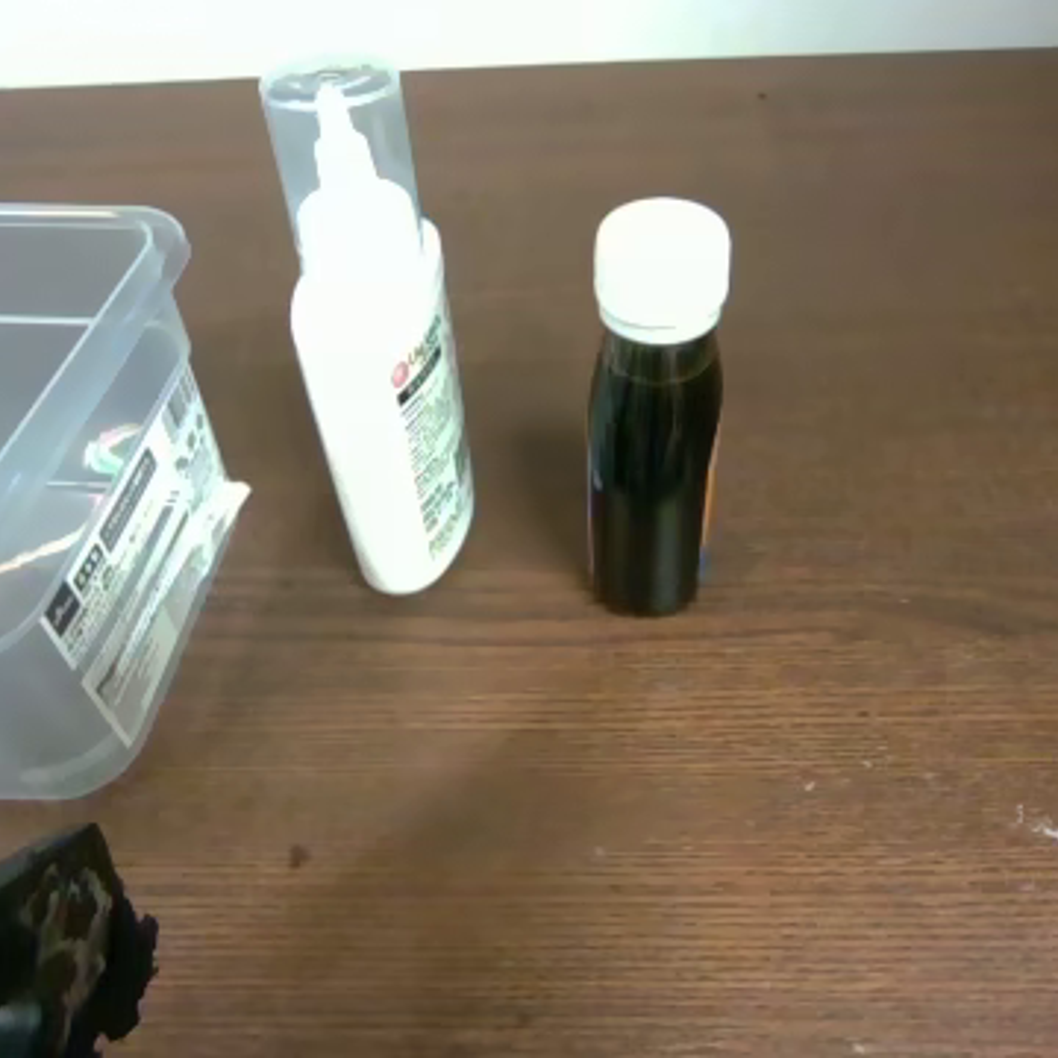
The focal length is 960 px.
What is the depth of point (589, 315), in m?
0.385
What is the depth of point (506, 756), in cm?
25.1
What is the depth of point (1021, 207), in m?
0.431
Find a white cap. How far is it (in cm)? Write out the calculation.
Location: (662, 268)
Edge pixels: (662, 198), (662, 342)
Apparent span = 342 - 198 = 144 px
True span ≈ 3.4 cm
Depth = focal length · true span / apparent span = 960 · 3.4 / 144 = 22.7 cm
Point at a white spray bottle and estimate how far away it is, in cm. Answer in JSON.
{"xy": [377, 336], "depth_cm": 22.1}
